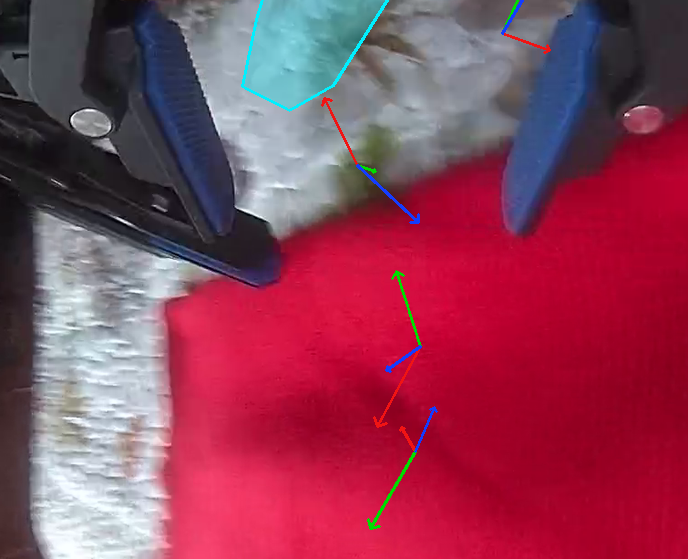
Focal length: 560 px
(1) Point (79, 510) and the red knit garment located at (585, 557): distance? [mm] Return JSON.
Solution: {"answer_mm": 662}
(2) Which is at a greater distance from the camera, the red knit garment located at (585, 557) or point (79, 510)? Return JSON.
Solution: {"answer": "point (79, 510)"}
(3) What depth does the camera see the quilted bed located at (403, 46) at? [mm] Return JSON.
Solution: {"answer_mm": 221}
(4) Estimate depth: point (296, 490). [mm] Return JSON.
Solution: {"answer_mm": 194}
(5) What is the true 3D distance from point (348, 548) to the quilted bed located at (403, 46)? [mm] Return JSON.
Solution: {"answer_mm": 194}
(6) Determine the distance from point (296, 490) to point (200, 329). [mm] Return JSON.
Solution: {"answer_mm": 132}
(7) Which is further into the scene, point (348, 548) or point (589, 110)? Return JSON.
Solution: {"answer": "point (348, 548)"}
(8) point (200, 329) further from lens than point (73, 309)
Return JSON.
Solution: {"answer": false}
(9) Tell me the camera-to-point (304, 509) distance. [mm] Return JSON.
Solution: {"answer_mm": 189}
